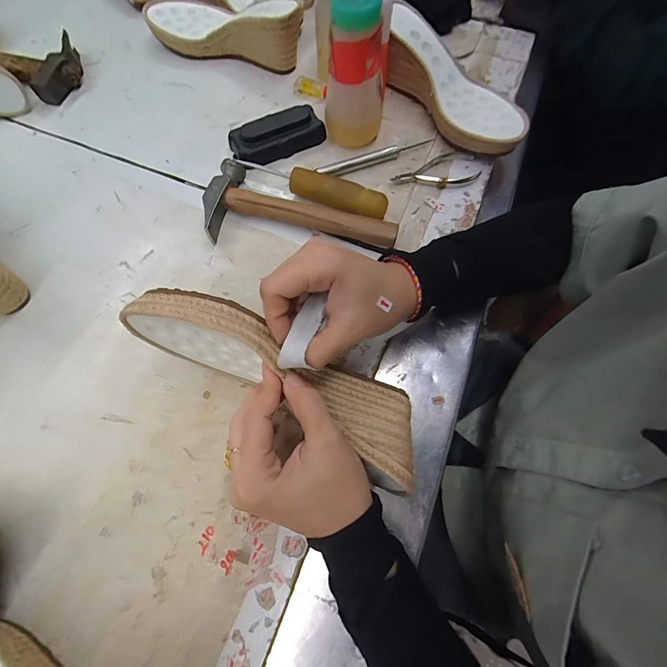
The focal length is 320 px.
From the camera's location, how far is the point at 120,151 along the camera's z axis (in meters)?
0.382

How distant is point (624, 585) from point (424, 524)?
0.385ft

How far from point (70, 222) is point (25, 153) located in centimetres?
12.4

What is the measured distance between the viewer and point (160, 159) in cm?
37.8

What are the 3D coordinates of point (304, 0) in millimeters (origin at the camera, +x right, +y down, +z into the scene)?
(-42, -473, 457)

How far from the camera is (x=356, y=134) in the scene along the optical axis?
0.373 m

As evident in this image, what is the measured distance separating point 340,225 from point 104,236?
245 mm

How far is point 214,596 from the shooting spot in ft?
0.717

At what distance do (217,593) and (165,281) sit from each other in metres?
0.261

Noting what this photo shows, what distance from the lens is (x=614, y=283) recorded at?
0.756 ft

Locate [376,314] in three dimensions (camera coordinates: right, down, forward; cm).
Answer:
(2.8, -1.2, 21.2)

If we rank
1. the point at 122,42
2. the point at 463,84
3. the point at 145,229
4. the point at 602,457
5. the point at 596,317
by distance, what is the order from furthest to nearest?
1. the point at 122,42
2. the point at 463,84
3. the point at 145,229
4. the point at 596,317
5. the point at 602,457

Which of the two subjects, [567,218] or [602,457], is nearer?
[602,457]

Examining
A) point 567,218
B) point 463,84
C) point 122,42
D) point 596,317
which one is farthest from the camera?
point 122,42

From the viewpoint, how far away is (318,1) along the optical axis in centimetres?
36.8

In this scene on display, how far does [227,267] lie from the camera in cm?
32.1

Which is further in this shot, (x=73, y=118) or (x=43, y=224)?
(x=73, y=118)

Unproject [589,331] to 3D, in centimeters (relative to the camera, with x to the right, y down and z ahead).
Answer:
(20.1, -0.1, 25.2)

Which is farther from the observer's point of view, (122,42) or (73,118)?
(122,42)

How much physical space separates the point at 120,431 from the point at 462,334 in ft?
1.026

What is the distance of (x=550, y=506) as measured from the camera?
22.1 cm

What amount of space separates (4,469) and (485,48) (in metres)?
0.722

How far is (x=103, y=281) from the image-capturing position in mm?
311
